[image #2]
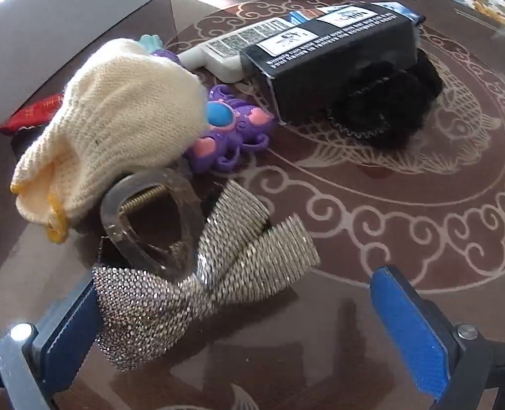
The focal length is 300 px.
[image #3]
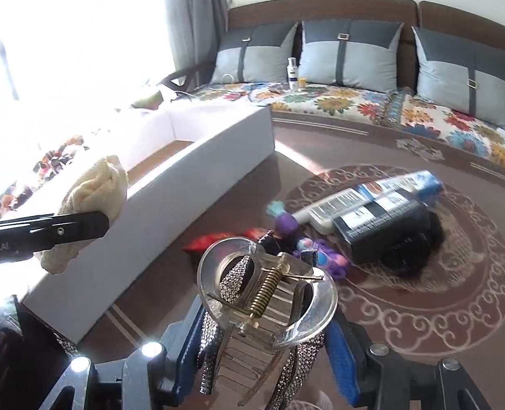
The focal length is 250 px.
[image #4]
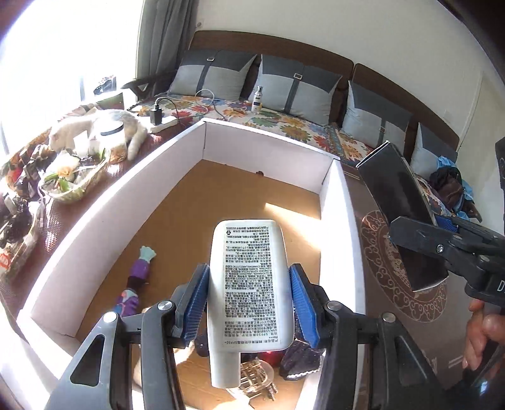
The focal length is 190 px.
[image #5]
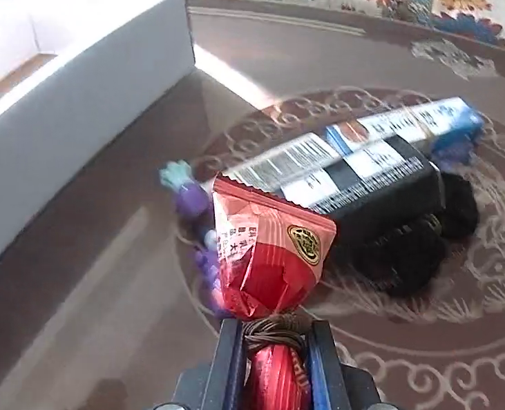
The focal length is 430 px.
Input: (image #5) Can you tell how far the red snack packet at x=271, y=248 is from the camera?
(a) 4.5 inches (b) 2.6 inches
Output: a
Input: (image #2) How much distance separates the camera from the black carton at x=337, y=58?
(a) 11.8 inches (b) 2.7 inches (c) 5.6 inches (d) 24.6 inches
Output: c
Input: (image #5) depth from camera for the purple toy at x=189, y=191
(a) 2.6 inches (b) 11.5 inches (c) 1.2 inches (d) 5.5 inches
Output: b
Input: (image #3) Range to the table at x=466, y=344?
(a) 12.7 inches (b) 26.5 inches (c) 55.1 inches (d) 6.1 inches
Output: d
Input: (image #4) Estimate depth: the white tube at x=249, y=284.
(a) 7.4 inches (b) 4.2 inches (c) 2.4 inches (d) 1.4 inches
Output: b
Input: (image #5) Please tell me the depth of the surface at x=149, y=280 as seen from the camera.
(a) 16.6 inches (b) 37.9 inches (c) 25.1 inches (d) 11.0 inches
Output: d
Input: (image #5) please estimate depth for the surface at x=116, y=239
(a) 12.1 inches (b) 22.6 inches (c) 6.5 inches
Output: a
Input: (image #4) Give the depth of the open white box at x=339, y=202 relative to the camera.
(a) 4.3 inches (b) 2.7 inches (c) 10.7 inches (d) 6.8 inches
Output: c
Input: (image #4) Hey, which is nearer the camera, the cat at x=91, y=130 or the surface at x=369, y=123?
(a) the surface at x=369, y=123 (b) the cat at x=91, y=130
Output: b
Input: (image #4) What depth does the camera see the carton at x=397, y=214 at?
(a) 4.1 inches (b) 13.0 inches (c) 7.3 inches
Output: a
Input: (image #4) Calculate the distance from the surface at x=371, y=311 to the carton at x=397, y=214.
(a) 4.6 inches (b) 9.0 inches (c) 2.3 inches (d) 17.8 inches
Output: b
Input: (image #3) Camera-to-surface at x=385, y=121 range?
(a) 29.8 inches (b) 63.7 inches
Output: a
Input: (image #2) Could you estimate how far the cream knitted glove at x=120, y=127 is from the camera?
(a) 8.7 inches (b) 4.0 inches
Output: b
